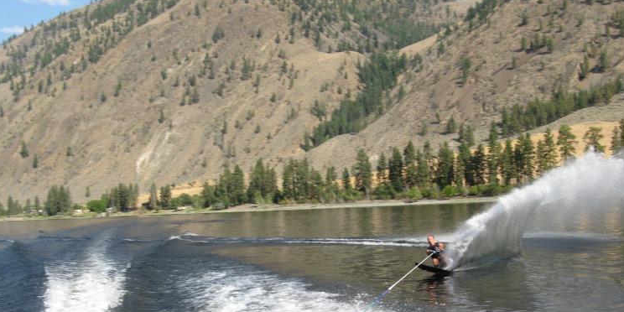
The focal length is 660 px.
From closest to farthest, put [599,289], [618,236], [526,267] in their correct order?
[599,289], [526,267], [618,236]

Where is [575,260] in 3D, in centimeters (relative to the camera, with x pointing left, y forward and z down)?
(-1507, 3740, 597)

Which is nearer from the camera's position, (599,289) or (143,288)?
(599,289)

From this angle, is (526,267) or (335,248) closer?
(526,267)

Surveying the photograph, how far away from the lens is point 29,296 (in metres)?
37.5

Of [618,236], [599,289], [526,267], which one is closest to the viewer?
[599,289]

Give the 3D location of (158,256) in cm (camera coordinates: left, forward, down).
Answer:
(1276, 5505, 836)

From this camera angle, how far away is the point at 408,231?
6390cm

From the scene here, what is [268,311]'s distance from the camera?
1145 inches

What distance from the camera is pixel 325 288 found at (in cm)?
3436

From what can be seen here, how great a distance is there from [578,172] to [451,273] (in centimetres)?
1794

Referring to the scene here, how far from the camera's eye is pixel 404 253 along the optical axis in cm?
4663

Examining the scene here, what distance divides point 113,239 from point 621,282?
2354 inches

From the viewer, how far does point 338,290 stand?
33224 millimetres

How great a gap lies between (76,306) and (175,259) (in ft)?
63.3

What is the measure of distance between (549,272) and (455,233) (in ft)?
63.1

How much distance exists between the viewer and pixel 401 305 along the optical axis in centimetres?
2872

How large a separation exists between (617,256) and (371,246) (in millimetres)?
19911

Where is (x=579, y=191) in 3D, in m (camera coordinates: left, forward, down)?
(-26.70, 65.27, 3.55)

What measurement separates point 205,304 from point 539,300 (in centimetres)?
1522

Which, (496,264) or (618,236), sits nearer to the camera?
(496,264)

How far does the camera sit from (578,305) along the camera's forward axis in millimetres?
26265

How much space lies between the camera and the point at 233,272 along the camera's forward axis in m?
42.3
